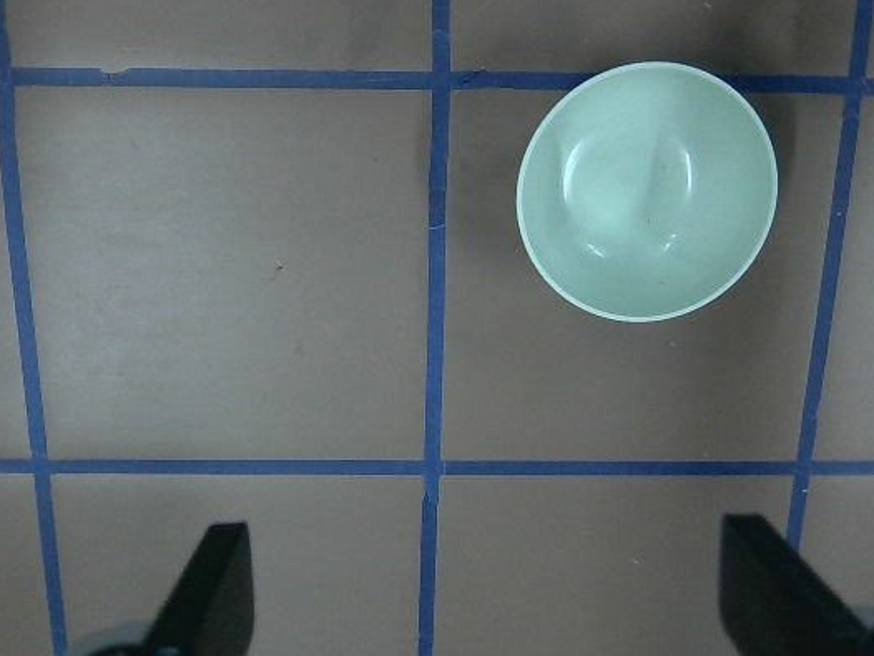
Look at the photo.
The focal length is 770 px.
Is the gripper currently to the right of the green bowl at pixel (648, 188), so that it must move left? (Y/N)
N
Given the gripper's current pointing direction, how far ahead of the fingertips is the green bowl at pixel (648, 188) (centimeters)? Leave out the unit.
29.9
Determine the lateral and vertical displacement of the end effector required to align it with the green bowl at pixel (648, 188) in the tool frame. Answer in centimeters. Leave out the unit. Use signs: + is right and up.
11.8, 6.5
